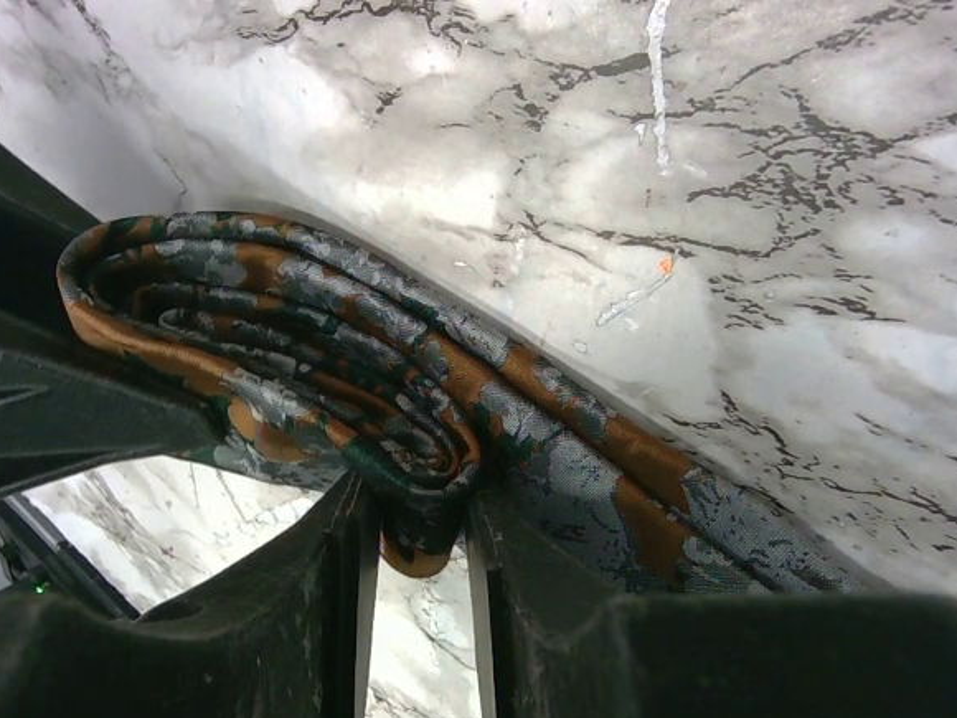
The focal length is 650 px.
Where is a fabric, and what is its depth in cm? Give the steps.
Pixel: (332, 363)
Edges: (386, 558), (507, 336)
Size in the image = √((507 - 386)² + (558 - 336)²) = 253 px
Physical size ≈ 5.5 cm
Depth = focal length · physical size / size in the image = 650 · 5.5 / 253 = 14.1 cm
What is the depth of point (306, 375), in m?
0.143
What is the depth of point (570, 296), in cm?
12.2
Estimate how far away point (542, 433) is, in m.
0.128
